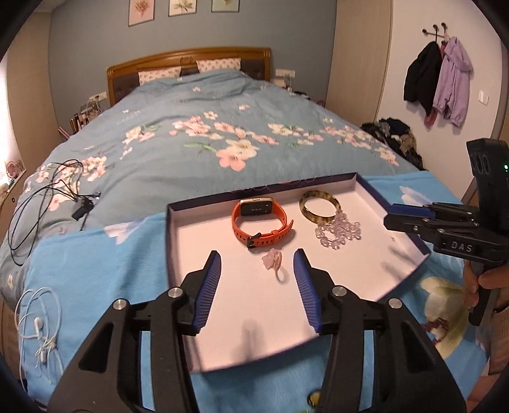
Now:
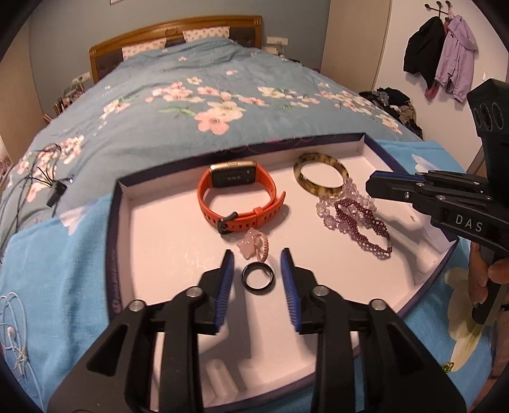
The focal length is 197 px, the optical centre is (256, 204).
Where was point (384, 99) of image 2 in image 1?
[385, 129]
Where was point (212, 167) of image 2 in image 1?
[241, 201]
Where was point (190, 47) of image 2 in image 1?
[203, 77]
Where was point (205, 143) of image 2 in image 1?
[226, 178]
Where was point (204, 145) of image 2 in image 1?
[225, 179]
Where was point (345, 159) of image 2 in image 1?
[339, 194]
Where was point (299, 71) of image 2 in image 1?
[306, 106]
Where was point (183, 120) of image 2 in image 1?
[206, 156]
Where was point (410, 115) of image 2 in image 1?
[411, 144]
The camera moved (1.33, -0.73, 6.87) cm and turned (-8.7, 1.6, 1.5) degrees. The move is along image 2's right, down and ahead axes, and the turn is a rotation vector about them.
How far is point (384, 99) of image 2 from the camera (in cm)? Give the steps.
Match in image 1: (385, 129)
Lens distortion: too large to triangulate
Estimated depth ≈ 114.6 cm
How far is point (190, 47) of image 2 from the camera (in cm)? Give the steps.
Match in image 1: (203, 77)
Lens distortion: too large to triangulate
Estimated depth ≈ 116.4 cm
